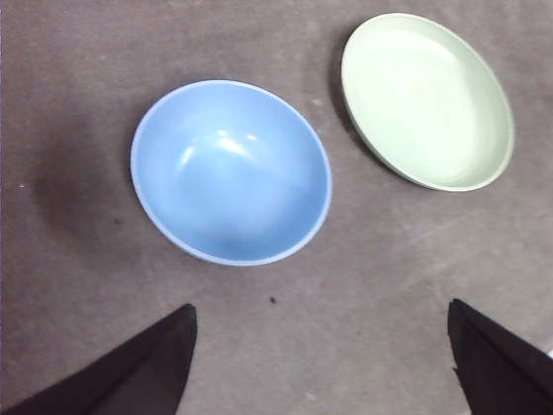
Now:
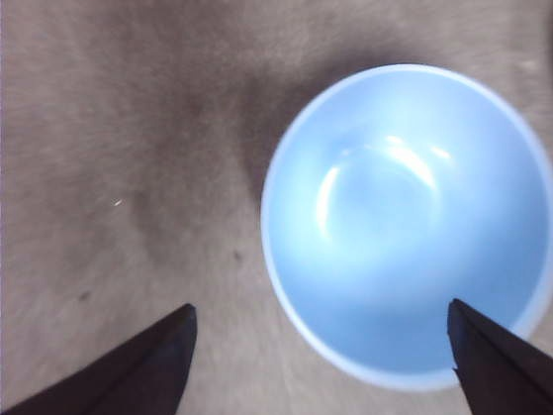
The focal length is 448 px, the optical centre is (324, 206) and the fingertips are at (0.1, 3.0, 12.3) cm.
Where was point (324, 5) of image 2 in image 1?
[174, 63]
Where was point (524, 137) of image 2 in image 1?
[303, 124]
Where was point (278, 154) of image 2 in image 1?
[137, 136]
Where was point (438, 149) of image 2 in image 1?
[254, 139]
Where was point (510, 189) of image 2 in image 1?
[303, 160]
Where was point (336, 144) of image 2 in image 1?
[182, 136]
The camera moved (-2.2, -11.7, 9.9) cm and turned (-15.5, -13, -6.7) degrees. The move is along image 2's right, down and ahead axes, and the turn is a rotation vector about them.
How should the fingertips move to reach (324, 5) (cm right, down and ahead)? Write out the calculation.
Same point in image 1: (174, 63)
Lens distortion: small
Without the rotation = (174, 63) rotated by (15.5, 13, 6.7) degrees = (295, -89)
Shift in y = -89 − 5 = -94 px
Pixels from centre = -89 − 206 = -295 px
Depth = (focal length × move down − pixels from centre × move ahead) ÷ shift = (448 × (-11.7) − (-295) × 9.9) ÷ (-94) = (-5241.6 − (-2920.5)) ÷ (-94) = -2321.1 ÷ (-94) = 24.7 cm
Right of the camera = (x − centre x) × depth ÷ focal length = (324 − 324) × 24.7 ÷ 448 = 0.0 cm
Down from the camera = (y − centre y) × depth ÷ focal length = (5 − 206) × 24.7 ÷ 448 = -11.1 cm
Offset = (right, down, depth) − fingertips = (0.0, -11.1, 24.7) − (0.1, 3.0, 12.3) = (-0.1, -14.1, 12.4) cm
Between the fingers? no
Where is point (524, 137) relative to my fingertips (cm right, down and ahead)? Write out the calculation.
Same point in image 1: (303, 124)
Lens distortion: small
Without the rotation = (303, 124) rotated by (15.5, 13, 6.7) degrees = (428, -10)
Shift in y = -10 − 137 = -147 px
Pixels from centre = -10 − 206 = -216 px
Depth = (focal length × move down − pixels from centre × move ahead) ÷ shift = (448 × (-11.7) − (-216) × 9.9) ÷ (-147) = (-5241.6 − (-2138.4)) ÷ (-147) = -3103.2 ÷ (-147) = 21.1 cm
Right of the camera = (x − centre x) × depth ÷ focal length = (524 − 324) × 21.1 ÷ 448 = 9.4 cm
Down from the camera = (y − centre y) × depth ÷ focal length = (137 − 206) × 21.1 ÷ 448 = -3.2 cm
Offset = (right, down, depth) − fingertips = (9.4, -3.2, 21.1) − (0.1, 3.0, 12.3) = (9.3, -6.2, 8.8) cm
Between the fingers? no
